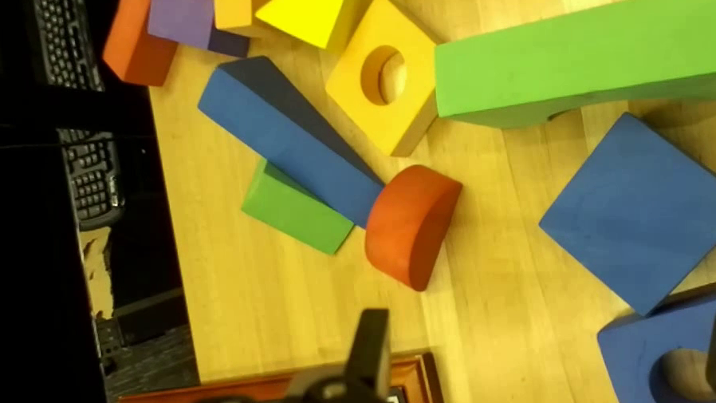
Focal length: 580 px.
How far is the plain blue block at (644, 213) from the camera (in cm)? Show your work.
True span ≈ 7.5 cm
Opposite edges: (585, 163), (699, 261)
Span in the image = sqrt((699 - 585)^2 + (261 - 163)^2) = 150 px
Depth = focal length * true span / span in the image = 580 * 7.5 / 150 = 29.0 cm
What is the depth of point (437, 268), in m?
0.401
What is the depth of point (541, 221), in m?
0.320
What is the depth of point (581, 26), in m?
0.254
